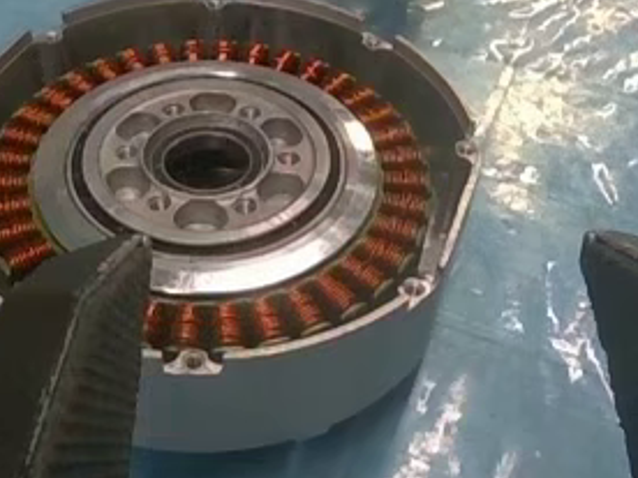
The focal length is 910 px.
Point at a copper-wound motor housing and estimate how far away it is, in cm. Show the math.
Position in the image: (292, 160)
Edges: (36, 36), (414, 368)
Size in pixels = sqrt((414 - 36)^2 + (368 - 36)^2) = 503 px
Real size ≈ 9.4 cm
Depth = focal length * real size / size in pixels = 910 * 9.4 / 503 = 17.0 cm
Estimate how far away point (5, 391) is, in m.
0.07
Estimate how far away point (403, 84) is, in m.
0.17
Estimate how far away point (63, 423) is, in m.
0.07
